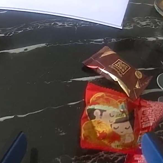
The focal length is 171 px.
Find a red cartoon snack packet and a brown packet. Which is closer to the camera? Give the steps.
Red cartoon snack packet: pixel (106, 124), depth ≈ 13.0 cm
Brown packet: pixel (118, 69), depth ≈ 17.5 cm
Depths: 13.0 < 17.5
Closer to the camera: red cartoon snack packet
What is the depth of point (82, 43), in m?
0.208
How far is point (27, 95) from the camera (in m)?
0.162
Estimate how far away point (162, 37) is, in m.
0.237
